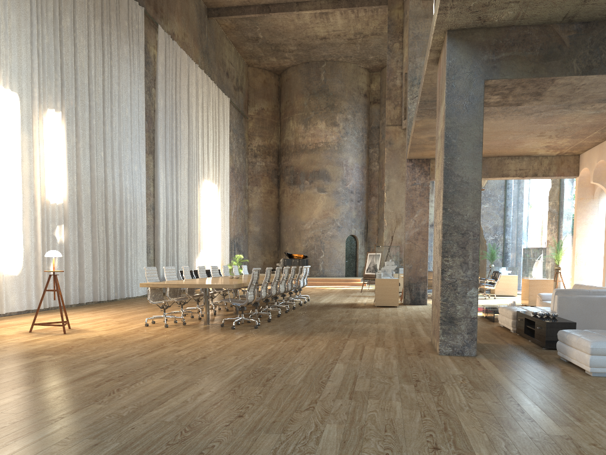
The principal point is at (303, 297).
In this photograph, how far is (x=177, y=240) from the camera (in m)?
18.4

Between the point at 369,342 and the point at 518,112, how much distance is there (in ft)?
17.6

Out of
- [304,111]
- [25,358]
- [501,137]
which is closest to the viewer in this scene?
[25,358]

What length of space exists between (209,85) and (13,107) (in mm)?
12249

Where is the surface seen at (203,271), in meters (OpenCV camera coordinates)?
(-2.27, -0.60, 11.82)

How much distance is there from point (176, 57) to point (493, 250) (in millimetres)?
13155

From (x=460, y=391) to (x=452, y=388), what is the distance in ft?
0.44

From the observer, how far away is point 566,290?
8410mm

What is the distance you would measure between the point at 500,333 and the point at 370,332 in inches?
82.4

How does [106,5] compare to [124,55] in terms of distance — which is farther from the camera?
[124,55]

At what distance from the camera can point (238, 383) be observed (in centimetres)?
483

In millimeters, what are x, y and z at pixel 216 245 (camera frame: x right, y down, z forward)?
(-3761, -2284, 22719)

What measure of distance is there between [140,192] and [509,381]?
13.3 m

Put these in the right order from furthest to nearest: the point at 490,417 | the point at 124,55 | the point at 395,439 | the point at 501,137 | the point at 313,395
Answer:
the point at 124,55 → the point at 501,137 → the point at 313,395 → the point at 490,417 → the point at 395,439

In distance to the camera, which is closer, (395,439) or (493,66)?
(395,439)

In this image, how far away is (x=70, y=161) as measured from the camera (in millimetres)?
12163

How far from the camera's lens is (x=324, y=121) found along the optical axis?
2722 centimetres

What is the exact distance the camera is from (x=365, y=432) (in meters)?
3.44

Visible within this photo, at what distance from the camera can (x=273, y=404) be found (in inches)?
161

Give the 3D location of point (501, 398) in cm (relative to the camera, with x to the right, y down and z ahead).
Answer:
(166, 84, 434)

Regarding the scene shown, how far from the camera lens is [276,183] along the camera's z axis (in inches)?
1156

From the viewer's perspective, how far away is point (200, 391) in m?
4.51

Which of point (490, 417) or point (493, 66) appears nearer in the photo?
point (490, 417)
